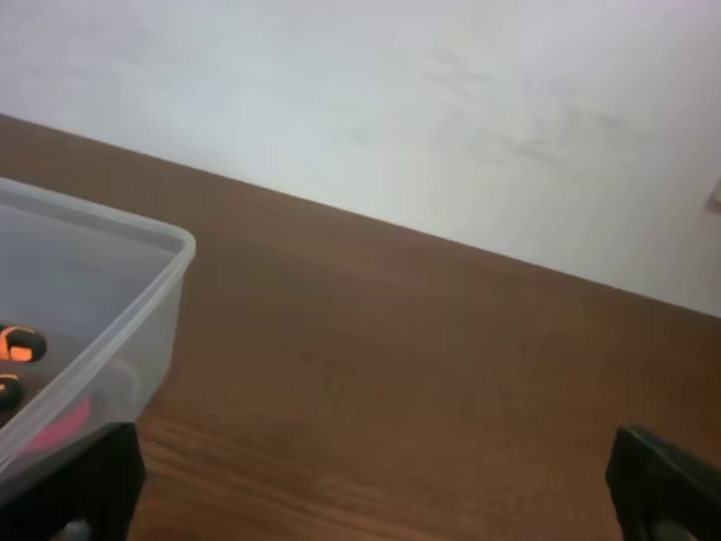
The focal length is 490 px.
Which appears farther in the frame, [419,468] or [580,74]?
[580,74]

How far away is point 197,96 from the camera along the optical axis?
59.5 cm

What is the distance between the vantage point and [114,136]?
2.075ft

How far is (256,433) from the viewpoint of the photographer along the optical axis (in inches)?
11.86

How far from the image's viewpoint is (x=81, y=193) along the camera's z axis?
50.3 centimetres

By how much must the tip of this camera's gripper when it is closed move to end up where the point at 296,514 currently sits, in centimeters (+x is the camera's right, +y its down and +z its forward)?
(-3.6, 9.7, 16.8)

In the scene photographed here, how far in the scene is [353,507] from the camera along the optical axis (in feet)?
0.898

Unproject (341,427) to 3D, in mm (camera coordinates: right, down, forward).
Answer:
(-12, 103, 320)

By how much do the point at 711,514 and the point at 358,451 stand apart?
260mm

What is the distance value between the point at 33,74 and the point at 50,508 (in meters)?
0.710

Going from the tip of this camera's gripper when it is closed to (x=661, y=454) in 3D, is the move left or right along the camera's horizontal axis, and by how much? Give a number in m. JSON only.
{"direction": "right", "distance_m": 0.047}

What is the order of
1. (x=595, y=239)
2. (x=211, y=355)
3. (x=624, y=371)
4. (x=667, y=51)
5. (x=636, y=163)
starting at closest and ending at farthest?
(x=211, y=355)
(x=624, y=371)
(x=667, y=51)
(x=636, y=163)
(x=595, y=239)

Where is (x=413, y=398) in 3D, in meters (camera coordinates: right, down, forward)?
(0.040, 0.095, 0.360)

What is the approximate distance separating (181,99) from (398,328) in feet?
1.316

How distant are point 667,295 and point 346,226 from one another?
16.71 inches

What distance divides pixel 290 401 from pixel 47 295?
0.562 ft

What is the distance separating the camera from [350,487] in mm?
285

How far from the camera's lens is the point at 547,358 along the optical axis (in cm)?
44.8

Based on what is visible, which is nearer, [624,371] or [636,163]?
[624,371]

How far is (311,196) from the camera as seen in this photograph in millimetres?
632

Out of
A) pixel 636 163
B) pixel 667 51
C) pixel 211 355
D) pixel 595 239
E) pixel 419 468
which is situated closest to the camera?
pixel 419 468

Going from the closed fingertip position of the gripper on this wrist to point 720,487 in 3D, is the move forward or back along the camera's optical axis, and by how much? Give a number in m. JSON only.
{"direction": "back", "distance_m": 0.029}

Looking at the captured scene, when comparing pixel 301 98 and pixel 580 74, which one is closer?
pixel 580 74

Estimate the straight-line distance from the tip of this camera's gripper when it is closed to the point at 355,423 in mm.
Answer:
242

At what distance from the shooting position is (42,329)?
12.97 inches

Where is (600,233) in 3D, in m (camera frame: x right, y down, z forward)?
(0.297, -0.046, 0.595)

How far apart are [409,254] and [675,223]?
0.324m
